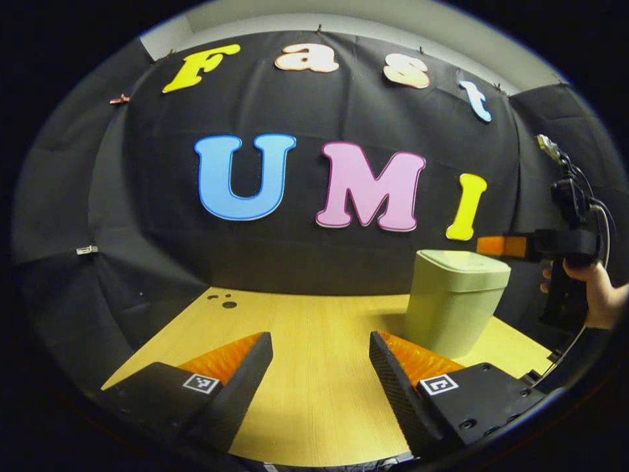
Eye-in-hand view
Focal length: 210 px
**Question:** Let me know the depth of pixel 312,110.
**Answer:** 56.6 centimetres

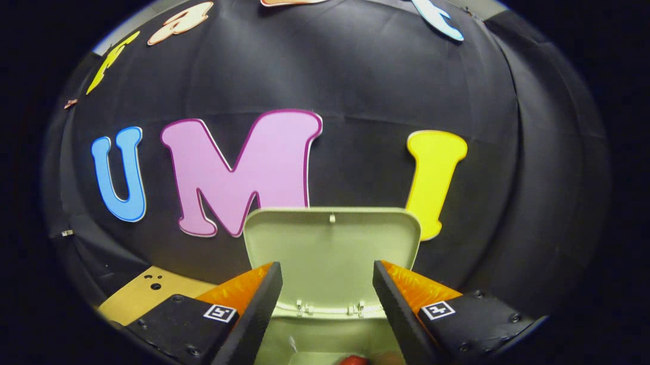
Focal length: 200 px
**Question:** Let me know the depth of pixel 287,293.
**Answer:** 21.3 centimetres

